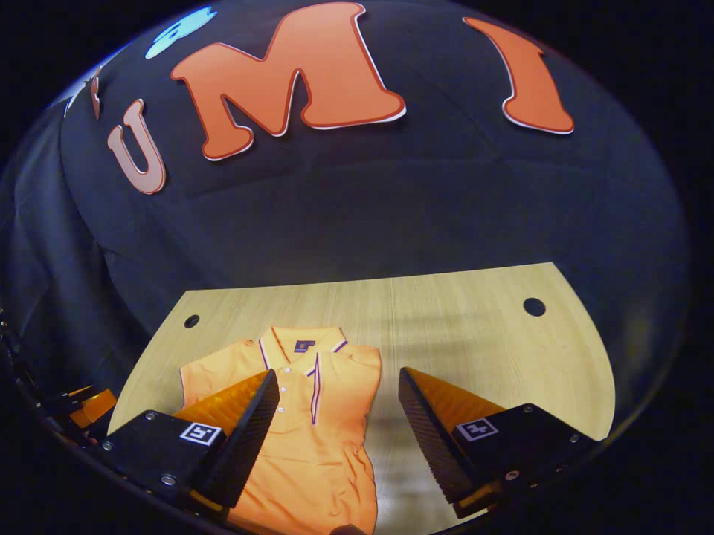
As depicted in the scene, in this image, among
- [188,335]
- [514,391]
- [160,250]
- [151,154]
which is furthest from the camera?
[160,250]

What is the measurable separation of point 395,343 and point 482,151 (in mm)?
417

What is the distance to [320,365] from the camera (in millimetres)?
375

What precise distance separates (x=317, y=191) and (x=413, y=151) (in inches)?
7.52

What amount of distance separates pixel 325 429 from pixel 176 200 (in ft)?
2.06

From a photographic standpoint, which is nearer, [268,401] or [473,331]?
[268,401]

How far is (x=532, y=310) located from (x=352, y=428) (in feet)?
1.41

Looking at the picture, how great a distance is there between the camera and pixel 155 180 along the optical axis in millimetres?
391

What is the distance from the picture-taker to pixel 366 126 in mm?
318

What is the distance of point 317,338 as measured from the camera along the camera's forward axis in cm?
43.9

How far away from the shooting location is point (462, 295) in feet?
1.58

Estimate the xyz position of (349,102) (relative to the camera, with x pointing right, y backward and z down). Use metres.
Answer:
(-0.002, -0.286, -0.289)

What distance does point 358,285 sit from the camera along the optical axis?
56.8cm

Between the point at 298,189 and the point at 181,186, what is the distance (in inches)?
11.59

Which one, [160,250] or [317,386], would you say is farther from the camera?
[160,250]

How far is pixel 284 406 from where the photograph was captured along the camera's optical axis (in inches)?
12.51

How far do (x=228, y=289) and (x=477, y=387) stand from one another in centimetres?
69.0

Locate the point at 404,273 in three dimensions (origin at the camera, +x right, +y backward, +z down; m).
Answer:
(0.114, -0.560, 0.017)

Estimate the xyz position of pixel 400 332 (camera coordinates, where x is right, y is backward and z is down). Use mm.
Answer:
(84, -433, 138)

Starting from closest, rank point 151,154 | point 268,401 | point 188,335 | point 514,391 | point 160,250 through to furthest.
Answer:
point 268,401 → point 514,391 → point 151,154 → point 188,335 → point 160,250

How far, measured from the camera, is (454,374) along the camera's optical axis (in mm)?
337

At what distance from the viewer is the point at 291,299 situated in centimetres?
56.1
